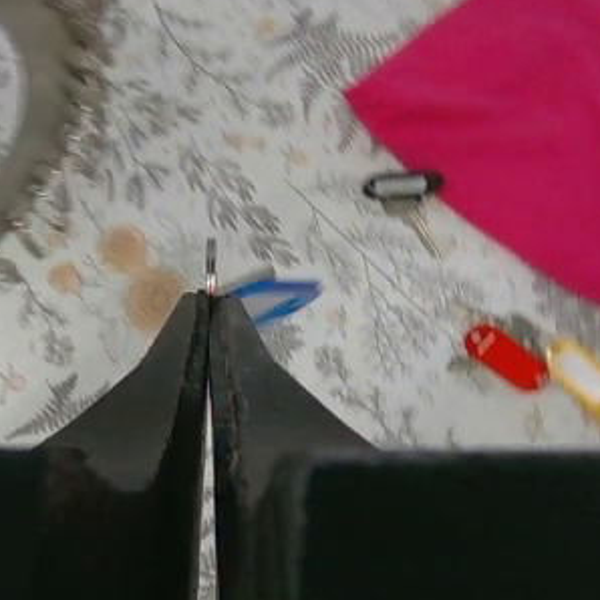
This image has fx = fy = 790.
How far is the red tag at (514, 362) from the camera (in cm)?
39.9
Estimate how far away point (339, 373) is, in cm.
43.0
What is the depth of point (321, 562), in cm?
3.2
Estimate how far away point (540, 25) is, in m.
0.522
